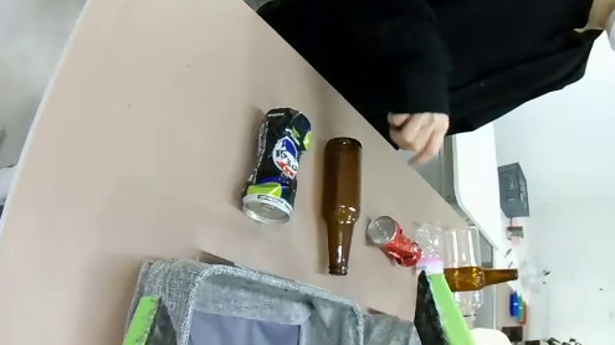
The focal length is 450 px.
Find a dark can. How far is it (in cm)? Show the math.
Location: (277, 165)
Endpoints: (262, 221), (291, 108)
Size in pixels = √((291 - 262)² + (221 - 108)²) = 117 px
Real size ≈ 13.7 cm
Distance from the camera = focal length × real size / size in pixels = 450 × 13.7 / 117 = 52.7 cm
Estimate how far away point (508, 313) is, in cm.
195.3
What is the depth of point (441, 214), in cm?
104.1
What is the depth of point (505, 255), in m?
2.010
